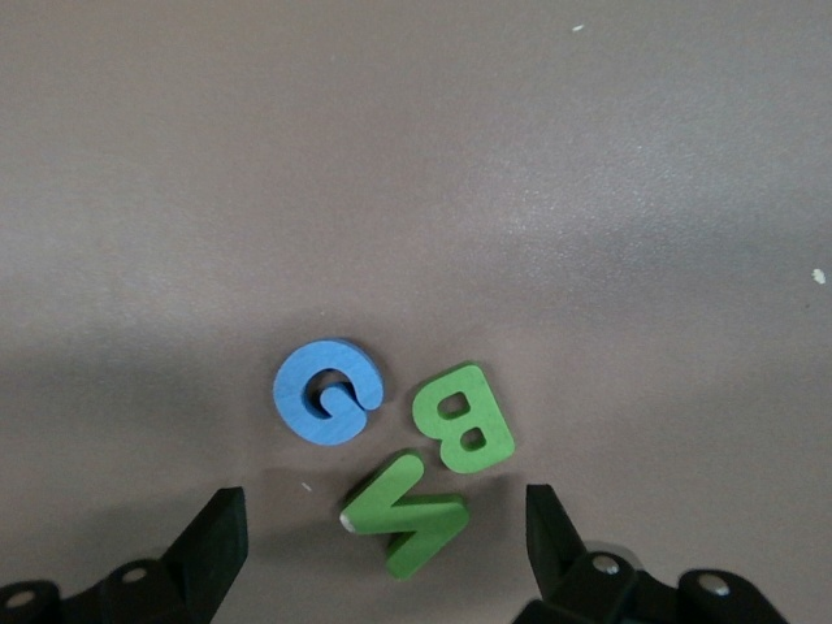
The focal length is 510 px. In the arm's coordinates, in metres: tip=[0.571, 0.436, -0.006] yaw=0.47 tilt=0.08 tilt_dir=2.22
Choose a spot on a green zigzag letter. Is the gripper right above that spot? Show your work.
Green zigzag letter: at (429, 520)
Going straight down, the gripper lands at: (385, 497)
Error right in the picture ≈ 0.014 m
Error up in the picture ≈ -0.003 m
Picture right, in the arm's axes = (cos(yaw), sin(yaw)) = (cos(0.47), sin(0.47)) = (0.892, 0.453)
Picture up, in the arm's axes = (-sin(yaw), cos(yaw)) = (-0.453, 0.892)
Move = error right × picture right + error up × picture up = 0.014 × (0.892, 0.453) + (-0.003) × (-0.453, 0.892) = (0.014, 0.004) m
Target = tip + move = (0.571, 0.436) + (0.014, 0.004) = (0.585, 0.440) m
Length of the move = √(0.014² + 0.004²) = 0.015 m
Lined up (within 0.02 m)? 0.015 < 0.02, so yes
